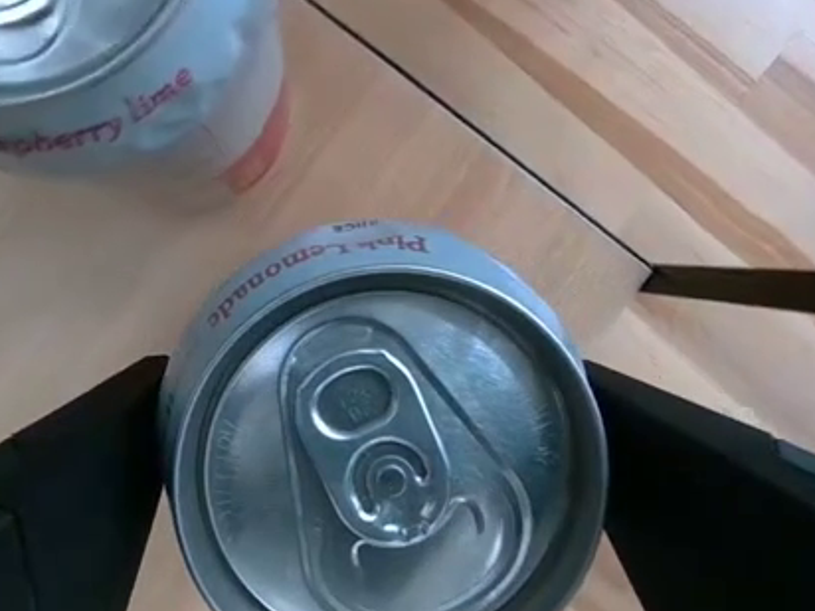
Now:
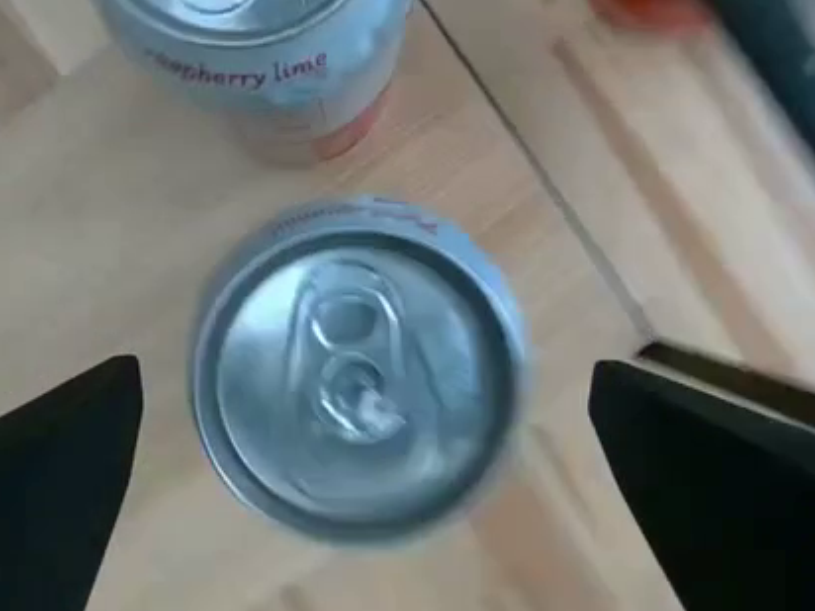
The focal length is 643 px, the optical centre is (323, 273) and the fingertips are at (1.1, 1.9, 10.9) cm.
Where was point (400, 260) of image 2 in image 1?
[392, 297]
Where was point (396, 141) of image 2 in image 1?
[317, 144]
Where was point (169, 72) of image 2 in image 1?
out of view
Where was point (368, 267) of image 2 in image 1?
[357, 321]
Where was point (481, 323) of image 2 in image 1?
[515, 341]
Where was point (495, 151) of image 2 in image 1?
[424, 122]
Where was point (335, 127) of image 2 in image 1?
[242, 150]
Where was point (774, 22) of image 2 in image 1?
out of view
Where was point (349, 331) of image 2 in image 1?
[360, 410]
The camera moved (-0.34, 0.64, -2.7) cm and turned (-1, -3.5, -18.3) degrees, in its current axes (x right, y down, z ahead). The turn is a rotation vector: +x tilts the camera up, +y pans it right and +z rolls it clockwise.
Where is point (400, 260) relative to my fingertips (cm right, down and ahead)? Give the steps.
Same point in image 1: (392, 297)
Lens distortion: small
With the camera's turn undone = (392, 297) rotated by (1, 3.5, 18.3) degrees = (422, 313)
Parallax in y = 313 − 260 = 53 px
Pixels from centre = 313 − 273 = 40 px
Depth = (focal length × move down − pixels from centre × move ahead) / parallax = (643 × 0.64 − 40 × (-2.7)) / 53 = (411.52 − (-108)) / 53 = 519.52 / 53 = 9.8 cm
Right of the camera = (x − centre x) × depth / focal length = (400 − 323) × 9.8 / 643 = 1.2 cm
Down from the camera = (y − centre y) × depth / focal length = (260 − 273) × 9.8 / 643 = -0.2 cm
Offset = (right, down, depth) − fingertips = (1.2, -0.2, 9.8) − (1.1, 1.9, 10.9) = (0.1, -2.1, -1.1) cm
Between the fingers? no
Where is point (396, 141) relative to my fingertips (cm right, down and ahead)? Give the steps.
Same point in image 1: (317, 144)
Lens distortion: small
With the camera's turn undone = (317, 144) rotated by (1, 3.5, 18.3) degrees = (399, 143)
Parallax in x = 399 − 396 = 3 px, too small to triangulate
Estimated depth ≈ 22.5 cm
Right of the camera = (x − centre x) × depth / focal length = (396 − 323) × 22.5 / 643 = 2.6 cm
Down from the camera = (y − centre y) × depth / focal length = (141 − 273) × 22.5 / 643 = -4.6 cm
Offset = (right, down, depth) − fingertips = (2.6, -4.6, 22.5) − (1.1, 1.9, 10.9) = (1.5, -6.5, 11.6) cm
Between the fingers? no
